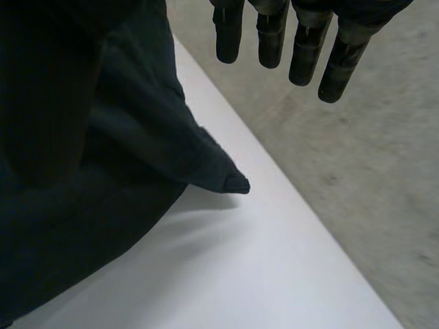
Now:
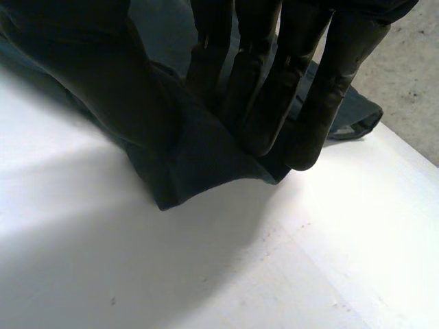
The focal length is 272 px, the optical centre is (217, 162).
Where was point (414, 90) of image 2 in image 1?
[332, 174]
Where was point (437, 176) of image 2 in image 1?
[338, 266]
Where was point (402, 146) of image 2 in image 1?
[313, 228]
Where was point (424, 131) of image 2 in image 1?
[337, 214]
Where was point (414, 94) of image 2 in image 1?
[332, 178]
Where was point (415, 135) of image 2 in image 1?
[329, 217]
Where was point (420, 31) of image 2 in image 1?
[342, 119]
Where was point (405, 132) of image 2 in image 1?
[321, 212]
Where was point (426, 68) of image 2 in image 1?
[344, 155]
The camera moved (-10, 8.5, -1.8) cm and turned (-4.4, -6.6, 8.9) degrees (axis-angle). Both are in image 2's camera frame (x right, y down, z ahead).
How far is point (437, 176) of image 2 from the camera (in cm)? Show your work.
Same point in image 1: (338, 266)
Lens distortion: small
Without the rotation = (338, 266) rotated by (4.4, 6.6, -8.9) degrees = (388, 226)
Parallax in y = 226 - 176 = 50 px
Pixels from centre = 226 - 162 = 64 px
Depth = (focal length * move down - pixels from centre * move ahead) / parallax = (272 * 8.5 - 64 * (-1.8)) / 50 = (2312 - (-115.2)) / 50 = 2427.2 / 50 = 48.5 cm
